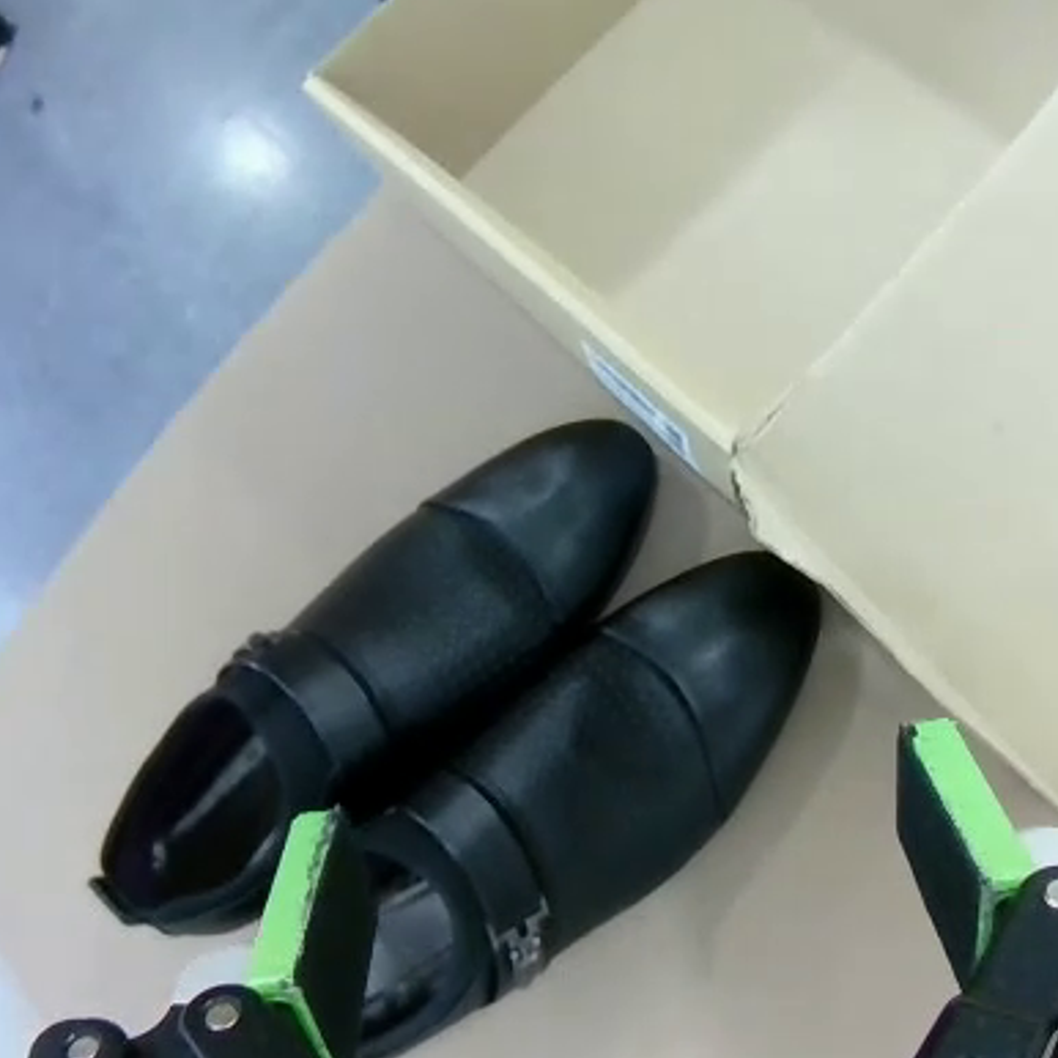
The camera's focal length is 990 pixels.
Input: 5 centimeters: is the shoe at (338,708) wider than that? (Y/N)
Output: Y
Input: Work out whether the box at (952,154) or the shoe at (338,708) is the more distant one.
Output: box
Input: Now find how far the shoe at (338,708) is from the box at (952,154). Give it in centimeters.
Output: 34
